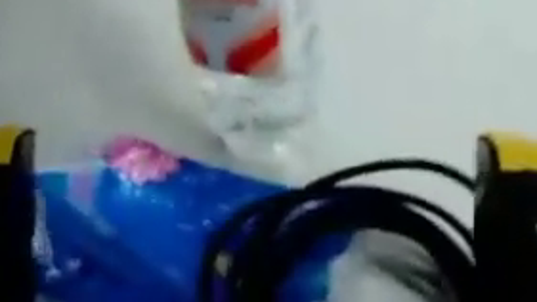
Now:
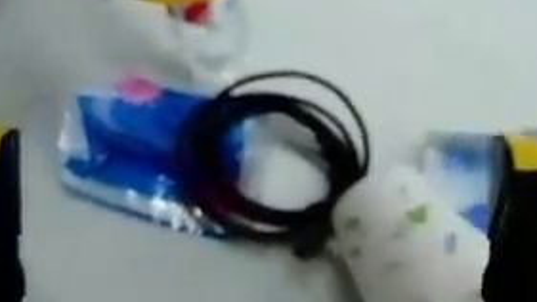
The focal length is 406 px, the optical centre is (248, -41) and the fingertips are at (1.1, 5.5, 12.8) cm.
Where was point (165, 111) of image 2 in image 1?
[182, 208]
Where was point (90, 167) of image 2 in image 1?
[62, 277]
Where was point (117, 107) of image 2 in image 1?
[106, 193]
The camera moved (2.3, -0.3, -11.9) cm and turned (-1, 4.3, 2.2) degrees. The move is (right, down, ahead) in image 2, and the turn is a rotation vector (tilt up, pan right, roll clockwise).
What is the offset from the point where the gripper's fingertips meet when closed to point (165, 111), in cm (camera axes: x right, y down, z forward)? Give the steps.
In image 1: (182, 208)
Lens distortion: too large to triangulate
Estimated depth: about 27.6 cm
Right of the camera: about -6.0 cm
Down from the camera: about 11.1 cm
Offset = (right, down, depth) - fingertips = (-6.0, 11.1, 27.6) - (1.1, 5.5, 12.8) = (-7.1, 5.6, 14.8) cm
Is that point where the fingertips would close? no
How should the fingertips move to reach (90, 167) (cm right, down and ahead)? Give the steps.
In image 1: (62, 277)
Lens distortion: too large to triangulate
Estimated depth: about 23.1 cm
Right of the camera: about -10.6 cm
Down from the camera: about 14.0 cm
Offset = (right, down, depth) - fingertips = (-10.6, 14.0, 23.1) - (1.1, 5.5, 12.8) = (-11.7, 8.5, 10.3) cm
Is that point where the fingertips would close? no
